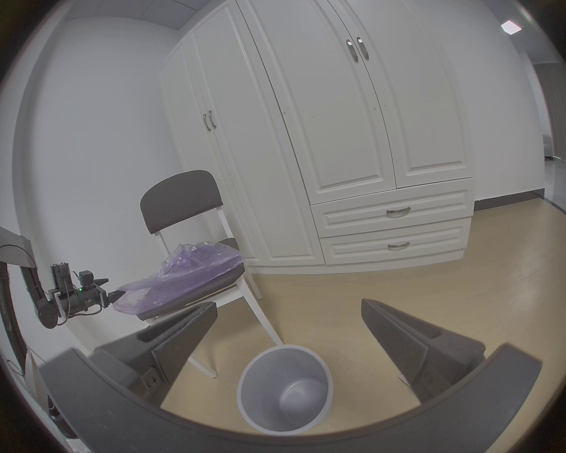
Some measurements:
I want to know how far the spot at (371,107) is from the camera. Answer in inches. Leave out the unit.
18.5
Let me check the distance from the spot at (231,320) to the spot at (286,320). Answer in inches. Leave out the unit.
13.0
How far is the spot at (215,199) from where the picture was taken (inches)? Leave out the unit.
27.2
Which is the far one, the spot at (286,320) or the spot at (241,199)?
spot at (241,199)
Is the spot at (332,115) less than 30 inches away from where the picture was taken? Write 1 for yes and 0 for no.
1
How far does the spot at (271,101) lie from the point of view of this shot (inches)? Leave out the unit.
23.2
